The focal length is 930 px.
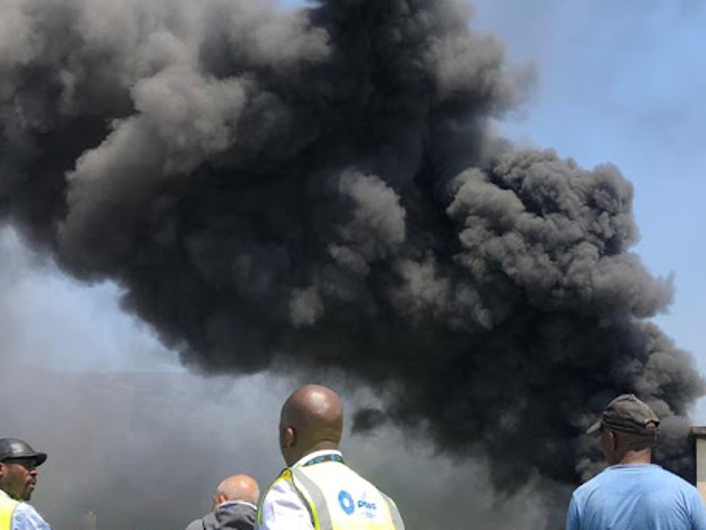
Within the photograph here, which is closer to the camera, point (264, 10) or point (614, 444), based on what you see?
point (614, 444)

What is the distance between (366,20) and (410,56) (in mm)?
1683

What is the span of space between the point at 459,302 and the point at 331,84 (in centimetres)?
767

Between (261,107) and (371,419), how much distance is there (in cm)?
1212

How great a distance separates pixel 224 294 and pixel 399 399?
724 cm

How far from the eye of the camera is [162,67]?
28.9 m

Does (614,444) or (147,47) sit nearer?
(614,444)

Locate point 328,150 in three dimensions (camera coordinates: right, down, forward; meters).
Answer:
(-0.79, -3.67, 29.68)

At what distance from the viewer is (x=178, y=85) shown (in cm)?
2767

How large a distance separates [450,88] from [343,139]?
376 centimetres

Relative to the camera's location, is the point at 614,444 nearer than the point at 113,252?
Yes

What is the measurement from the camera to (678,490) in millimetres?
2799

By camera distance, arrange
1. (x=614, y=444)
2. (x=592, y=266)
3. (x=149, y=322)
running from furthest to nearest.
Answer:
(x=149, y=322)
(x=592, y=266)
(x=614, y=444)

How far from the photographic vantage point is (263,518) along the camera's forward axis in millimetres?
2289

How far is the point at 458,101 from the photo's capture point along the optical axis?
2940 cm

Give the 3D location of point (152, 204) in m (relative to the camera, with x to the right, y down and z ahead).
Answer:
(-6.26, -1.88, 28.97)

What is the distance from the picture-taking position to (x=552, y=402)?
28.0m

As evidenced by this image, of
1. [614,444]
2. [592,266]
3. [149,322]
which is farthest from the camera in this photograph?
[149,322]

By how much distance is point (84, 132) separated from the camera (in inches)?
1206

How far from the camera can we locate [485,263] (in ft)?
89.8

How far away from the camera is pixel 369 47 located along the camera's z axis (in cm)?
2826

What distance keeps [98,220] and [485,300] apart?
1196 cm

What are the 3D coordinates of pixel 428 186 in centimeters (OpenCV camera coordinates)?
(255, -266, 3112)
